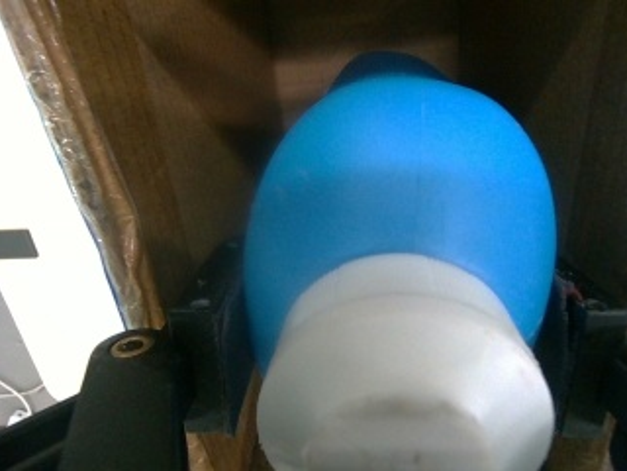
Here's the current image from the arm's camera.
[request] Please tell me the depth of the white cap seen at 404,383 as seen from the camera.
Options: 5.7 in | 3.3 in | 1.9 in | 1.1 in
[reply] 1.9 in
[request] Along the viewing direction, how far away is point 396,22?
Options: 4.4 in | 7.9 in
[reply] 7.9 in
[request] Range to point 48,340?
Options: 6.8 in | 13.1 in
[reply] 13.1 in
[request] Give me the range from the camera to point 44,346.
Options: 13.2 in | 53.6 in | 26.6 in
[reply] 13.2 in
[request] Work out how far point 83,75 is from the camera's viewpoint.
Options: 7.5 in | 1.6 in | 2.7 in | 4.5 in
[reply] 2.7 in
